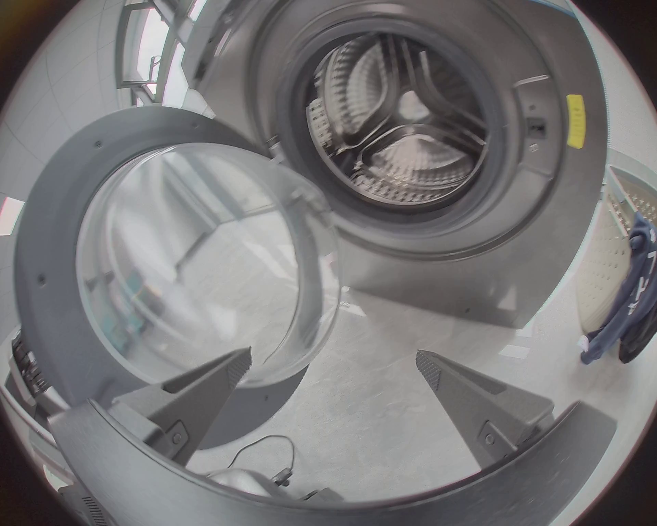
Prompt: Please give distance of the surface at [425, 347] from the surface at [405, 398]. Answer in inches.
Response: Just about 5.7 in.

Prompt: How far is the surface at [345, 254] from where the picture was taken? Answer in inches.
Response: That's 18.2 in.

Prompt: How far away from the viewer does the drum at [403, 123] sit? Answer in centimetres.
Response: The camera is 36.8 cm from the drum at [403, 123].

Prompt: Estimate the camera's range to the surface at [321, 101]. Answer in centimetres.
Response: Close to 40.7 cm.

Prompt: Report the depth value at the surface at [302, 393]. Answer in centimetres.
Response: Roughly 48.2 cm from the viewpoint.

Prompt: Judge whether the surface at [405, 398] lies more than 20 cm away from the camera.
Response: yes

